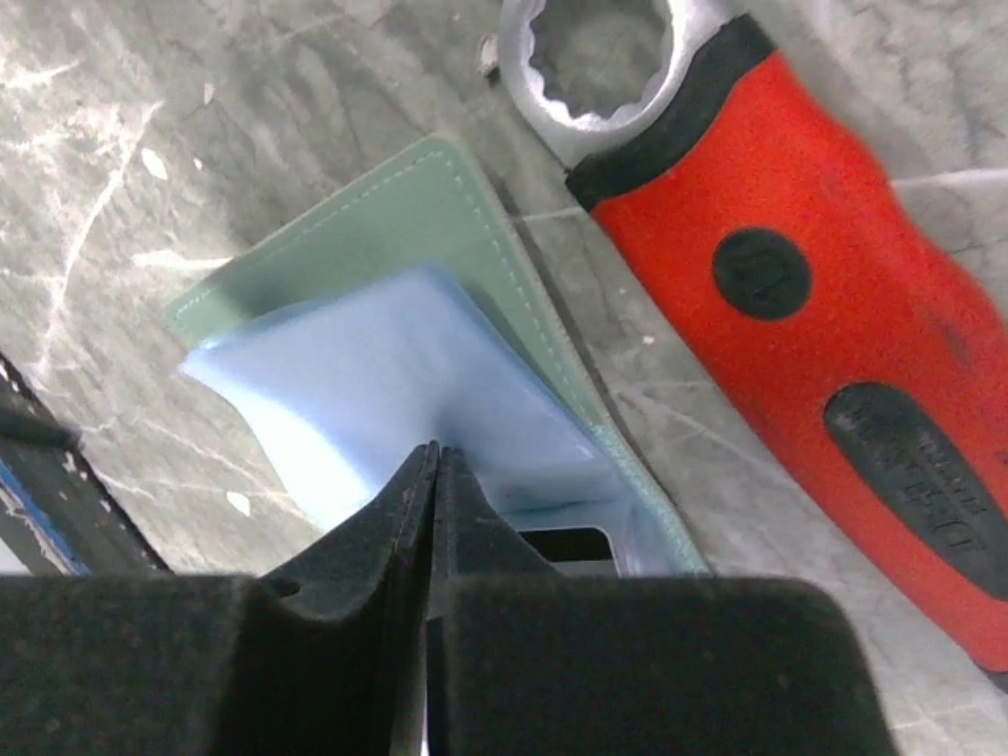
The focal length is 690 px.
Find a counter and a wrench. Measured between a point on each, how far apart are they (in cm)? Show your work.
Counter: pixel (21, 144), depth: about 18.6 cm
Wrench: pixel (856, 347), depth: about 9.3 cm
Offset in the image plane: about 18.5 cm
Depth offset = 18.6 - 9.3 = 9.3 cm
Total distance = sqrt(offset in the image plane^2 + depth offset^2) = sqrt(18.5^2 + 9.3^2) = 20.7 cm
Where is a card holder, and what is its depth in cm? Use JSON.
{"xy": [336, 270], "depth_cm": 15.2}
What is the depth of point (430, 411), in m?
0.150
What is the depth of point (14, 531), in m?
0.318
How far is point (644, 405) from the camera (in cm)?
13.1
